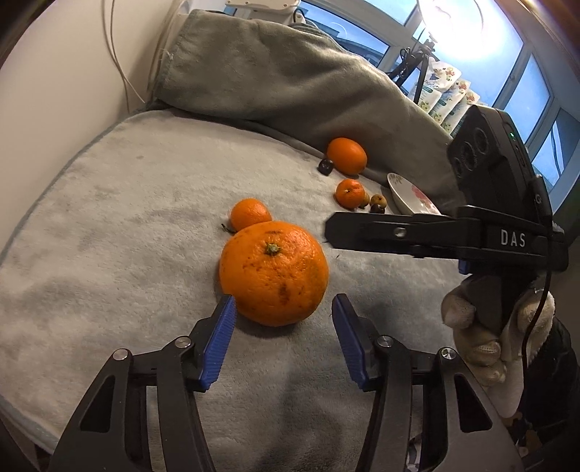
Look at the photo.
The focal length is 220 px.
What distance separates the grey plush cloth at (x=293, y=81) from the camera, in mm?
Answer:
285
What would you say the width of the large orange at (x=272, y=264) is, in mm?
Answer:
67
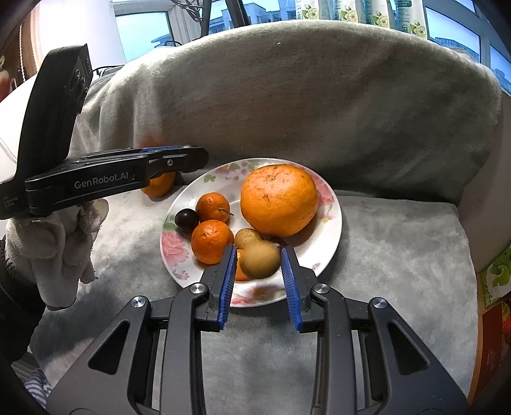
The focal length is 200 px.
What distance separates the floral plate at (x=316, y=242) from the camera, in mm?
Answer:
161
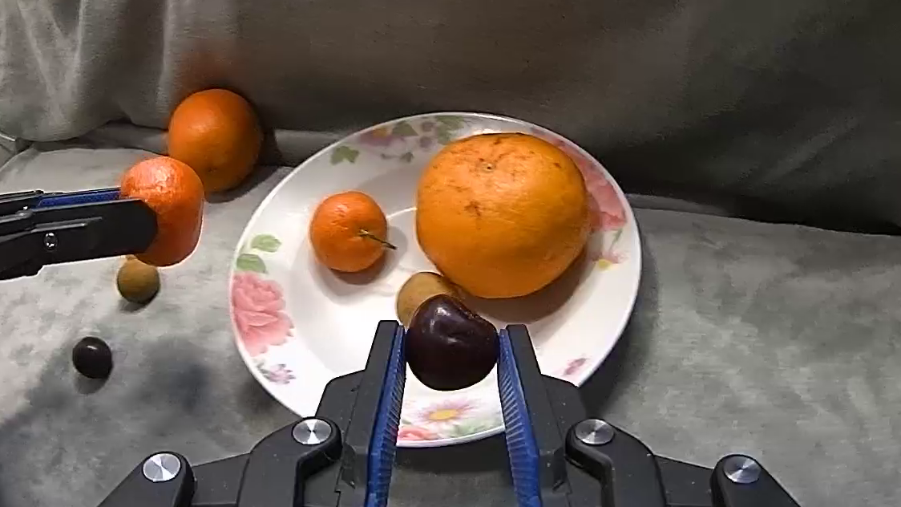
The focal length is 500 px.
What distance separates the big orange at (x=502, y=204) from the camera, in mm?
Answer:
176
